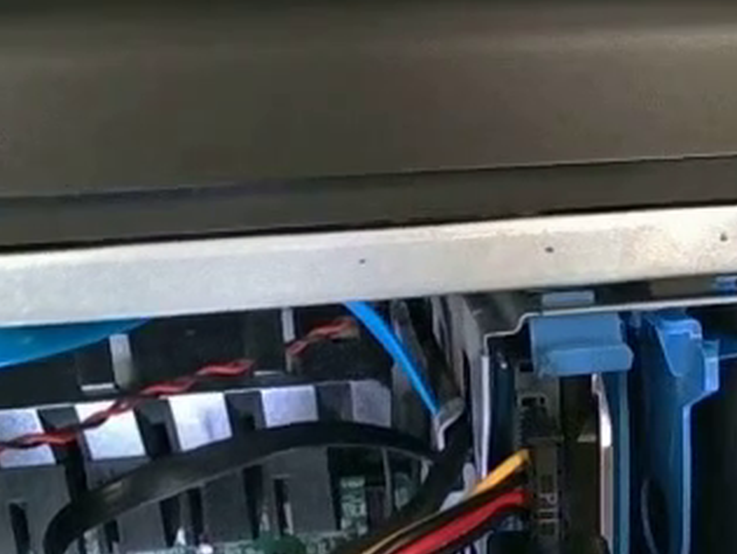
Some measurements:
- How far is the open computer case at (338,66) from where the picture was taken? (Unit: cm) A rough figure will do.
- Approximately 13 centimeters
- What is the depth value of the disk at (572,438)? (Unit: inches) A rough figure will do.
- Approximately 7 inches
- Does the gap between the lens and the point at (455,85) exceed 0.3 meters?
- No
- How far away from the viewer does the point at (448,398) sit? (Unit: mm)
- Approximately 204 millimeters
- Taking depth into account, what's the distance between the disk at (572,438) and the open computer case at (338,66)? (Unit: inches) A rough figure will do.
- Approximately 3 inches
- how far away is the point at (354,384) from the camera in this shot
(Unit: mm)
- Approximately 217 millimeters
